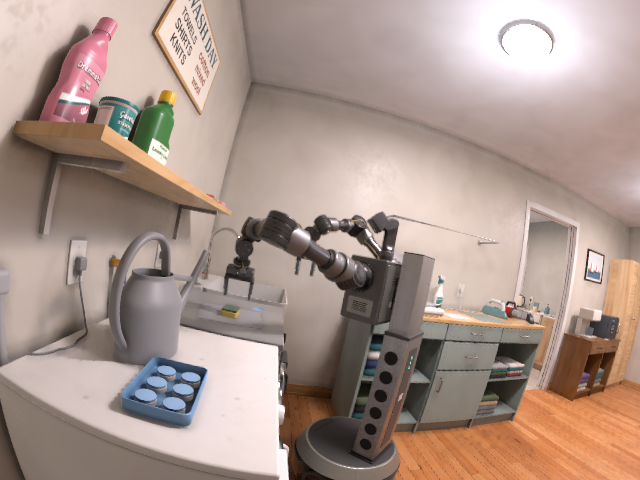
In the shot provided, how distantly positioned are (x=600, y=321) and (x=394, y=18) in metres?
4.01

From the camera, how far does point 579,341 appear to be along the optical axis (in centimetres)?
234.7

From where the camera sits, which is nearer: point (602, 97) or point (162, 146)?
point (162, 146)

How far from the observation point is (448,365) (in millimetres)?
1772

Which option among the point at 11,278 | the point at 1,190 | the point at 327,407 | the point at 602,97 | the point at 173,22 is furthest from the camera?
the point at 327,407

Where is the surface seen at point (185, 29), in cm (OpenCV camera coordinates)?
(-48.4, -75.7, 80.2)

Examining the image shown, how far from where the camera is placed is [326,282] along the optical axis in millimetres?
2233

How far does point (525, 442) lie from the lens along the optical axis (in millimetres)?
1528

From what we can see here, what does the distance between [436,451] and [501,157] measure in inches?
103.56

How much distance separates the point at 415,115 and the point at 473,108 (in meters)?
0.52

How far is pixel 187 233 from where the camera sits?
5.064ft

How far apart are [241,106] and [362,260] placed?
5.357 ft

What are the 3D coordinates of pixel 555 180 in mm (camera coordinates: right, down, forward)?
(2653, -670, 2560)

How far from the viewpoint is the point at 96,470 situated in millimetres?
289

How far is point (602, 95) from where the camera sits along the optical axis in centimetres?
108.2

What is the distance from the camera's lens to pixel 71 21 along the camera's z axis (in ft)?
1.07

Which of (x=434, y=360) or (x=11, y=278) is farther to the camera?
(x=434, y=360)

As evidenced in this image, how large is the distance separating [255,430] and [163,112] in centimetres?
85.0

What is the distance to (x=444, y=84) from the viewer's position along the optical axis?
169.9 centimetres

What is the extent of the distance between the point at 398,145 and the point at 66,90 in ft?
7.64

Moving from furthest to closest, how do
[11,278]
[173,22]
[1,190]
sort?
[173,22], [11,278], [1,190]

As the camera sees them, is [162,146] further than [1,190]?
Yes

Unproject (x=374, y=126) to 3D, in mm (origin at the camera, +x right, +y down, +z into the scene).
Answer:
(450, -937, 2302)
